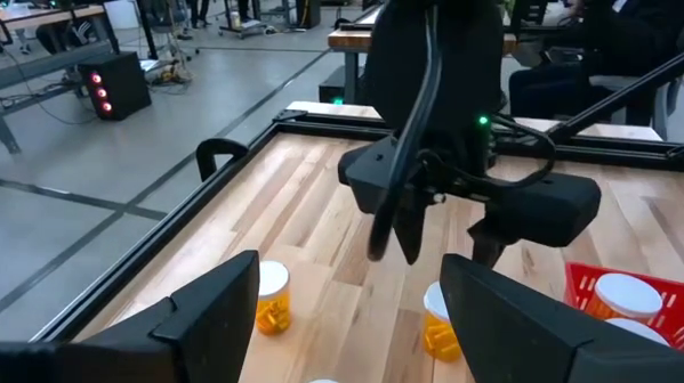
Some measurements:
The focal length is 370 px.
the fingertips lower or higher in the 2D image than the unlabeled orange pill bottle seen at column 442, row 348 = higher
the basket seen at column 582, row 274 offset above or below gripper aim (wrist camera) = 5.0 inches down
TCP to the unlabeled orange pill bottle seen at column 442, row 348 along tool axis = 7.1 inches
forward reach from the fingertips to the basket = 8.6 inches
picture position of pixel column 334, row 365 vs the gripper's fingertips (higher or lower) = lower
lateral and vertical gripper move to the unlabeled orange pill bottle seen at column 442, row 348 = 3.9 inches to the right, 7.2 inches down
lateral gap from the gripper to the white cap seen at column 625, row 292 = 10.1 inches to the right
